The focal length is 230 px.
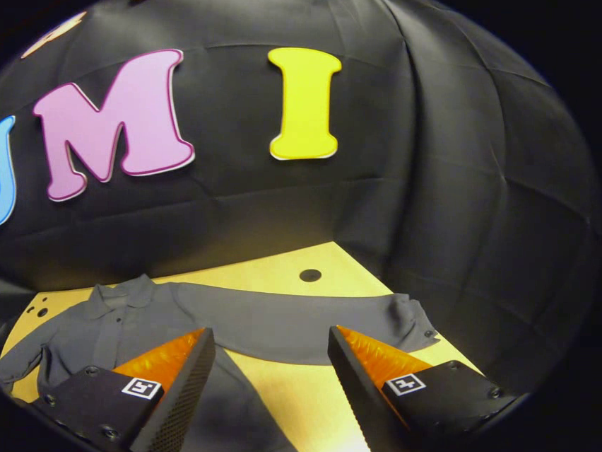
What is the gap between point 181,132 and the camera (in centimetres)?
38.0

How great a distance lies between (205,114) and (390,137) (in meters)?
0.511

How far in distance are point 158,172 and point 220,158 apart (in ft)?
0.455

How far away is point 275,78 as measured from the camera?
0.403 meters

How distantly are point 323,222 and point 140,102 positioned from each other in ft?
1.950

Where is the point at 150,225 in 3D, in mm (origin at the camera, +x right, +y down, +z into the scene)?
(-347, -5, 443)

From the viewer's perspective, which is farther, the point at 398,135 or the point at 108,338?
the point at 398,135

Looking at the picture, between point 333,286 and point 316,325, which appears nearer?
point 316,325

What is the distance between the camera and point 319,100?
1.542 feet

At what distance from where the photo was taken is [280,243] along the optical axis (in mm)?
653

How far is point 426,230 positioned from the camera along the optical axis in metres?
0.631

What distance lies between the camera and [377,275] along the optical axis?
820 mm

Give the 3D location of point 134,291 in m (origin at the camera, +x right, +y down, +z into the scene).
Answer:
(-0.460, 0.210, 0.484)

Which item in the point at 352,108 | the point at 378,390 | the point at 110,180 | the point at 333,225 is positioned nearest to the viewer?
the point at 378,390

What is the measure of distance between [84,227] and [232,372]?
0.496 meters

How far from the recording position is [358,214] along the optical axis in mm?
705

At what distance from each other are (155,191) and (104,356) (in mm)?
434

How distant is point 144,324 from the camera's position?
371 mm

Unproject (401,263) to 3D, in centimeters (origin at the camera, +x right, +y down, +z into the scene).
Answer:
(35.3, 14.1, 72.1)

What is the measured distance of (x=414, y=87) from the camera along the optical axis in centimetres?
50.9

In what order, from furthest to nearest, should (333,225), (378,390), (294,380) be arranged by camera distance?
1. (333,225)
2. (294,380)
3. (378,390)

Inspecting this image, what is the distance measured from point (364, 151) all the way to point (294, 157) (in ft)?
0.711

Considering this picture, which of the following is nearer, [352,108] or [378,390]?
[378,390]
